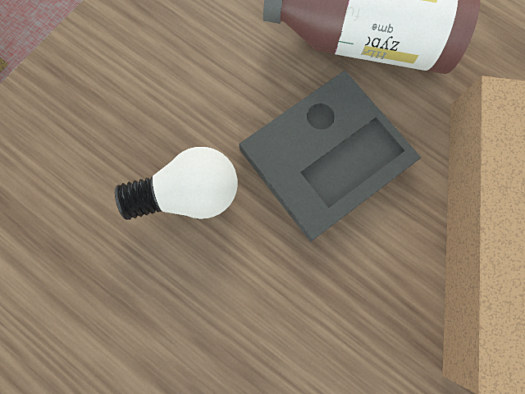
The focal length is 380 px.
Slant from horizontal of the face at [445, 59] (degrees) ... 77 degrees
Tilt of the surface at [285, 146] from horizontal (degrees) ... 0 degrees
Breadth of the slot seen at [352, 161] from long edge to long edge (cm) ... 3.3 centimetres
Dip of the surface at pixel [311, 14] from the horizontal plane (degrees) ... 56 degrees
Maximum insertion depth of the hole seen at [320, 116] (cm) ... 0.6 centimetres
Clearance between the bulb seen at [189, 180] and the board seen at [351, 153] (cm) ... 1.6 centimetres
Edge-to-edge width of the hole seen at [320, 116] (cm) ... 2.1 centimetres
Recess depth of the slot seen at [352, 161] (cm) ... 0.6 centimetres
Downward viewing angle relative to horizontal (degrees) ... 78 degrees
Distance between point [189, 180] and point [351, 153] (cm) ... 12.4 centimetres
